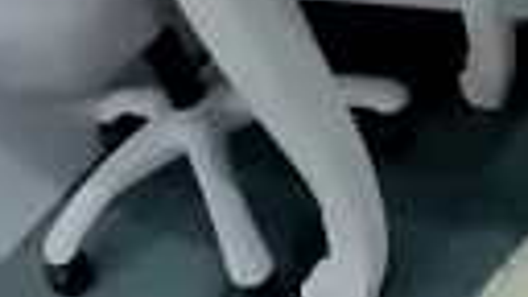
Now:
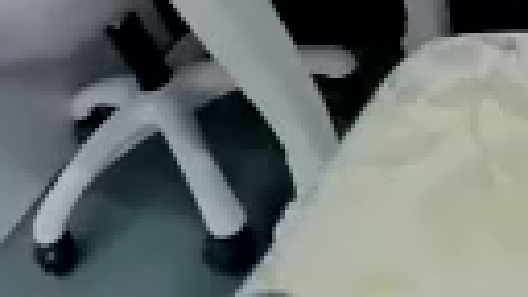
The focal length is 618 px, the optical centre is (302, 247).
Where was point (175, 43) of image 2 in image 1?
[207, 64]
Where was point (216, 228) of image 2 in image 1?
[238, 274]
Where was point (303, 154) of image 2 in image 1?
[336, 206]
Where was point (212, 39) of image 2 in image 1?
[243, 82]
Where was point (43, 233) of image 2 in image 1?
[55, 251]
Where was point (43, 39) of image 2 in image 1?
[55, 74]
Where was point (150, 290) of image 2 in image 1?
out of view
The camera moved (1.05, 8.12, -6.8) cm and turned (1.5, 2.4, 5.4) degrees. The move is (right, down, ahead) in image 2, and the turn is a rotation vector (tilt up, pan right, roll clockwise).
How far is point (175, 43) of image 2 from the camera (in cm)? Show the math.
Same point in image 1: (207, 64)
Lens distortion: too large to triangulate
Depth ≈ 87.7 cm
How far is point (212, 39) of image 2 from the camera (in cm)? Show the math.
Same point in image 1: (243, 82)
Lens distortion: too large to triangulate
Depth ≈ 51.9 cm
